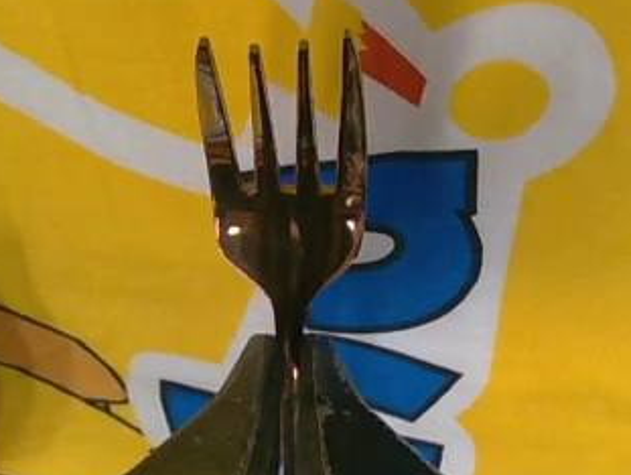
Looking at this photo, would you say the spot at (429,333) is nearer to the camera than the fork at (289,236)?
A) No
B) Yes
A
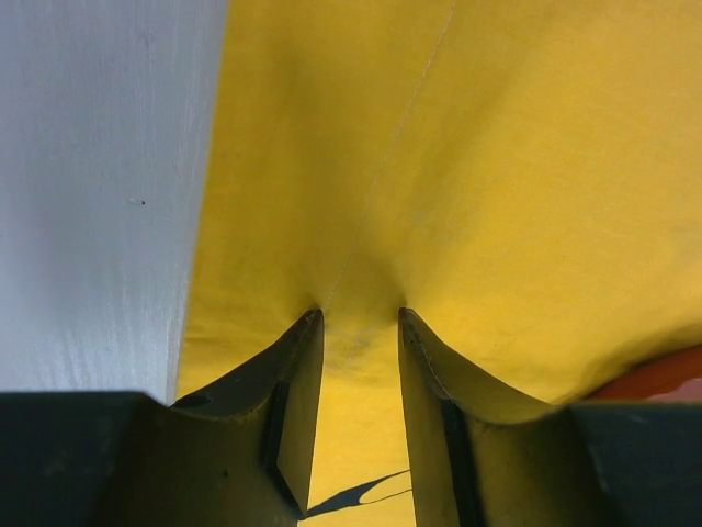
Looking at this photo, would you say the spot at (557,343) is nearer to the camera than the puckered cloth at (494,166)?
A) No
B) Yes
A
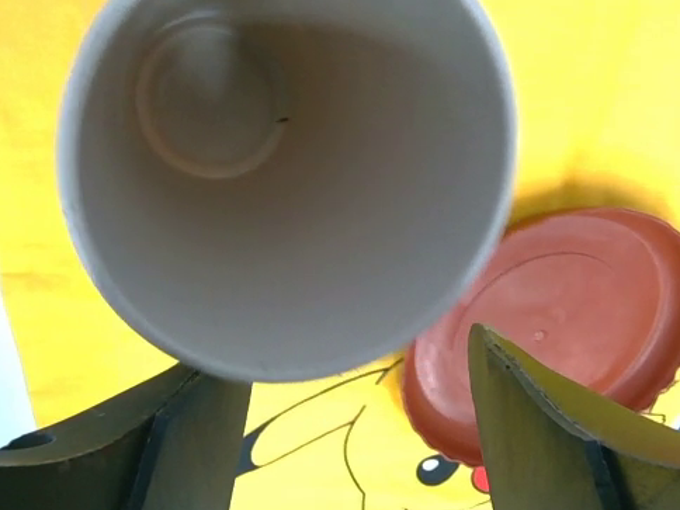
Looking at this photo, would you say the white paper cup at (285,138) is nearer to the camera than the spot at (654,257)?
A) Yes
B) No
A
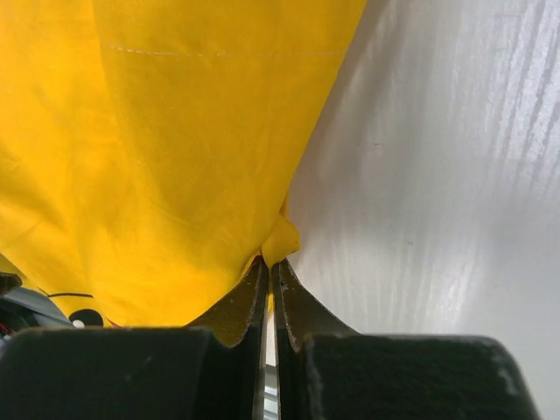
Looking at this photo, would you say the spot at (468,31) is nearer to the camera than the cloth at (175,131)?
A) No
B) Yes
B
